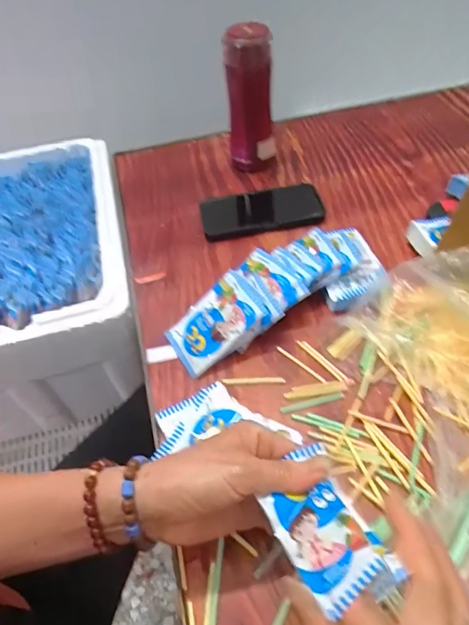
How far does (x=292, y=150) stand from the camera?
69.3 centimetres

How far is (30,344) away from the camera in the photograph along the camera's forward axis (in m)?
0.488

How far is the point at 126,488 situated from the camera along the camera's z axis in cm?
26.1

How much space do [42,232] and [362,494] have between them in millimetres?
559

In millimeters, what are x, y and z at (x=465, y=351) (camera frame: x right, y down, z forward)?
(215, 36, 393)

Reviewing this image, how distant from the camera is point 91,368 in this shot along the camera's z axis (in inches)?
22.06

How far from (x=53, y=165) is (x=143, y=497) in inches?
26.09

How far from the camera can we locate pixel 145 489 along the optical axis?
0.858 feet

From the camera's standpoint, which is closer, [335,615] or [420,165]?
[335,615]

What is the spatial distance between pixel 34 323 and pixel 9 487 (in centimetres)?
23.7

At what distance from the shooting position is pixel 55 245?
1.987 feet

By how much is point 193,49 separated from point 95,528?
53.6 centimetres

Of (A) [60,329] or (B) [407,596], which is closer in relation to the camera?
(B) [407,596]

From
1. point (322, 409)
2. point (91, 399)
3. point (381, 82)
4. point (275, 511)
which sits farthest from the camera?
point (381, 82)

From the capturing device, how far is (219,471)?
0.266 metres

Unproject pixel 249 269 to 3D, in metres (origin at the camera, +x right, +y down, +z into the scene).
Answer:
(0.017, -0.048, 0.477)

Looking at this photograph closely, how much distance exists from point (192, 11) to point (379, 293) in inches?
14.08

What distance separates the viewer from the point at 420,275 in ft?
1.346

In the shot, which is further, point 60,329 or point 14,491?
point 60,329

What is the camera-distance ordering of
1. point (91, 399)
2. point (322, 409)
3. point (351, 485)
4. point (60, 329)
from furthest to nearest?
point (91, 399) > point (60, 329) > point (322, 409) > point (351, 485)

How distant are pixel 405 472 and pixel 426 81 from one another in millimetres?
986

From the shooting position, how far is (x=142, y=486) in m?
0.263

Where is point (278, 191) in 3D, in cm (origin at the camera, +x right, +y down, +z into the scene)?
(6.5, -17.8, 62.2)
